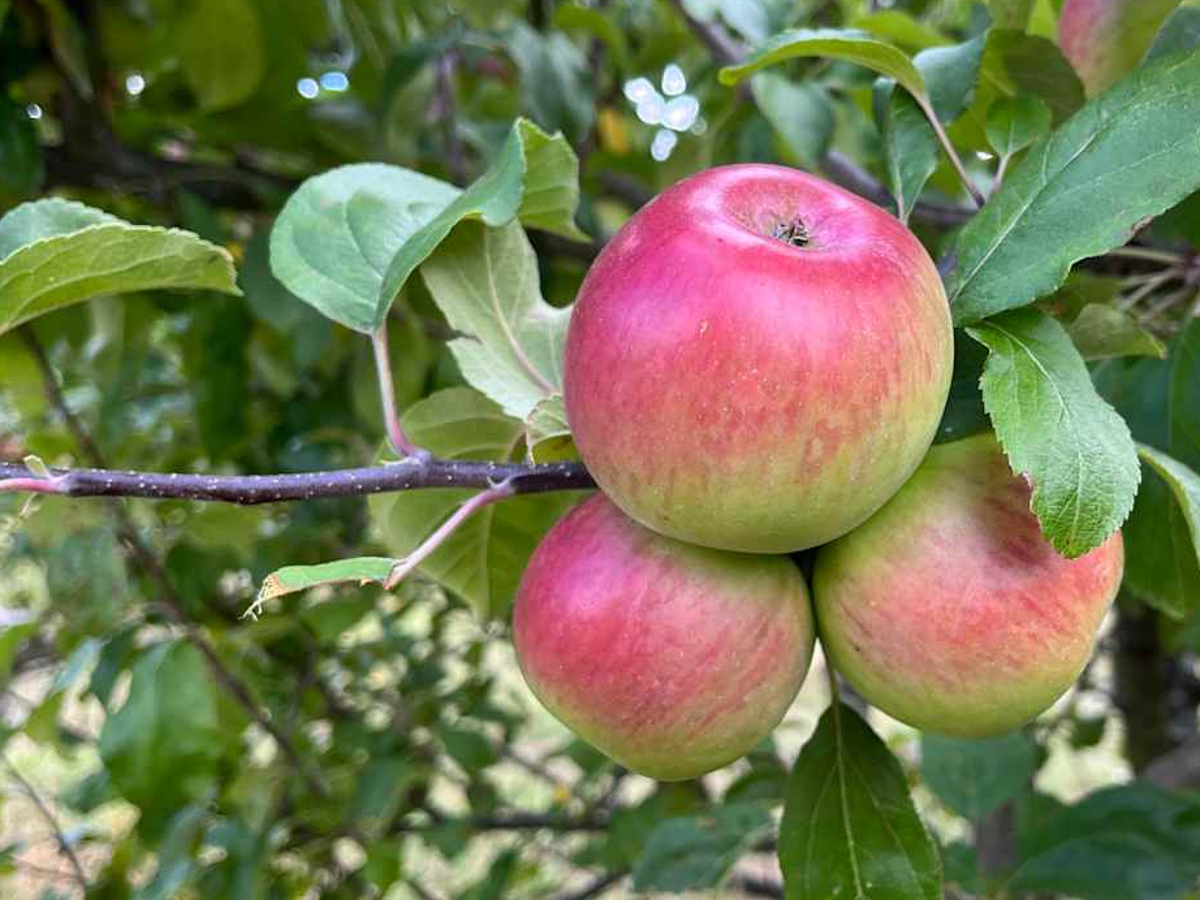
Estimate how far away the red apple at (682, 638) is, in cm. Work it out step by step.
Edge pixels: (515, 594), (800, 691)
Actual size ≈ 6.0 cm
Size in the image = √((800 - 515)² + (691 - 594)²) = 301 px
Focal length ≈ 1200 px
Depth = focal length × actual size / size in the image = 1200 × 6.0 / 301 = 23.9 cm
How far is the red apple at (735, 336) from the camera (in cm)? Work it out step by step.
Edge pixels: (757, 164), (760, 555)
Actual size ≈ 7.0 cm
Size in the image = √((760 - 757)² + (555 - 164)²) = 391 px
Depth = focal length × actual size / size in the image = 1200 × 7.0 / 391 = 21.5 cm
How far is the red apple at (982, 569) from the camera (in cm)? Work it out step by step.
Edge pixels: (1025, 482), (862, 700)
Actual size ≈ 5.4 cm
Size in the image = √((1025 - 862)² + (700 - 482)²) = 272 px
Depth = focal length × actual size / size in the image = 1200 × 5.4 / 272 = 23.8 cm
